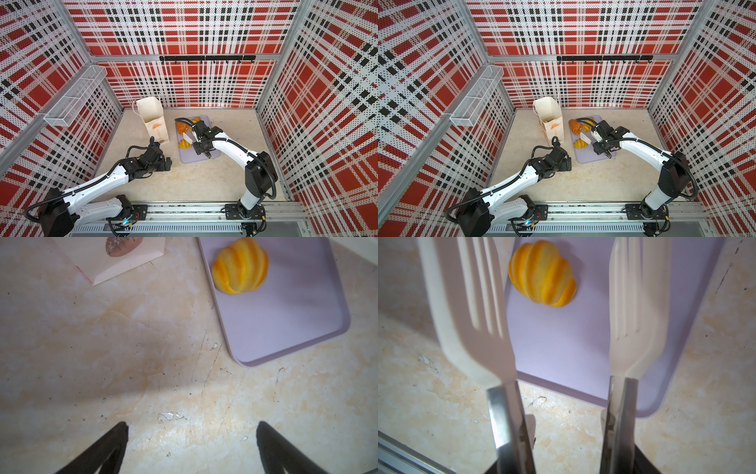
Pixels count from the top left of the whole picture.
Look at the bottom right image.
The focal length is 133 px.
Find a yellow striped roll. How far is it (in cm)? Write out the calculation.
Position in the image: (542, 272)
Edge pixels: (520, 293), (564, 258)
Size in the image = √((564 − 520)² + (293 − 258)²) = 56 px
Actual size ≈ 6.9 cm
Depth = focal length × actual size / size in the image = 133 × 6.9 / 56 = 16.4 cm
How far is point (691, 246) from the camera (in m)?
0.18
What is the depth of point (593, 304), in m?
0.19
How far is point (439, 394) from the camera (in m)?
0.23
